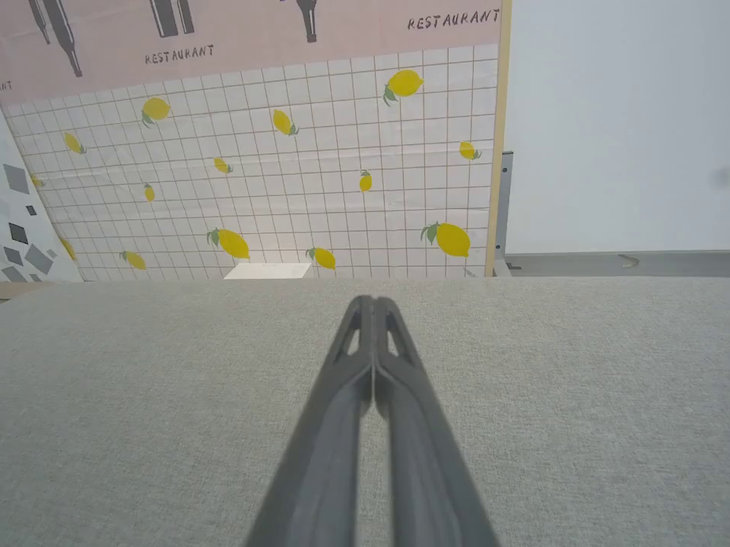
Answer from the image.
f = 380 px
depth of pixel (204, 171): 0.95 metres
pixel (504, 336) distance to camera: 0.32 metres
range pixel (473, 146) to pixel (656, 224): 0.60 metres
